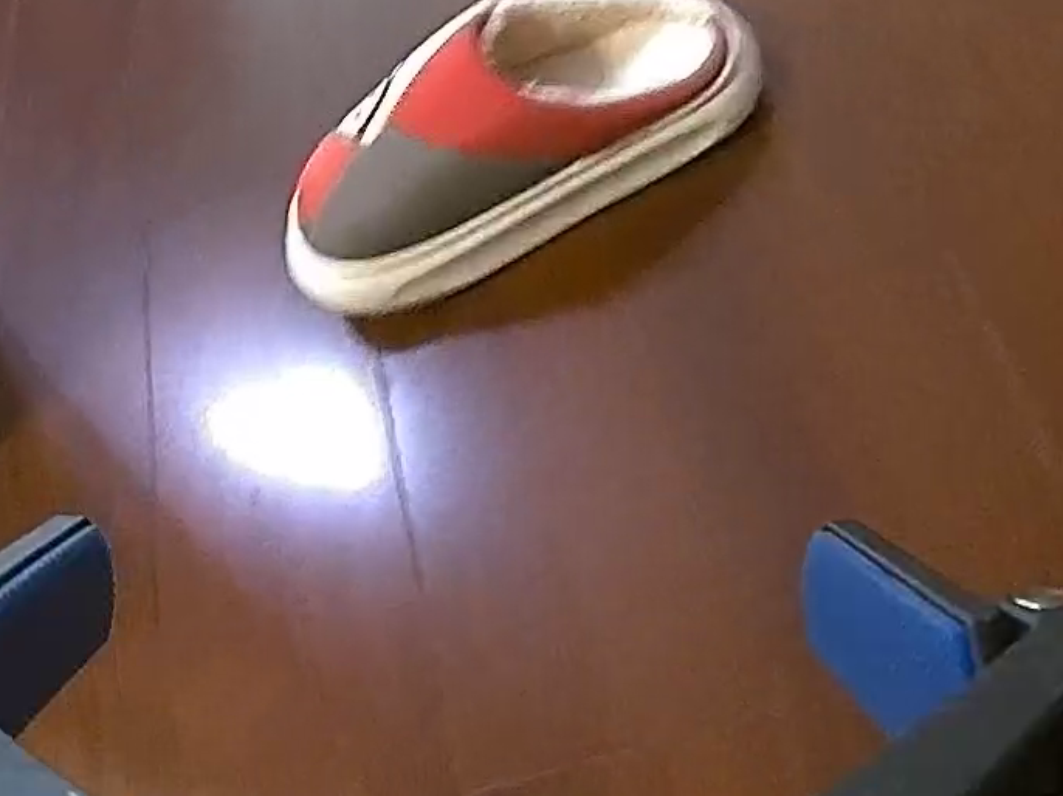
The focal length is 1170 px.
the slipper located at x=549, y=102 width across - 0.117 m
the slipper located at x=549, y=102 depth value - 0.554 m
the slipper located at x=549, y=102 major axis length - 0.264 m
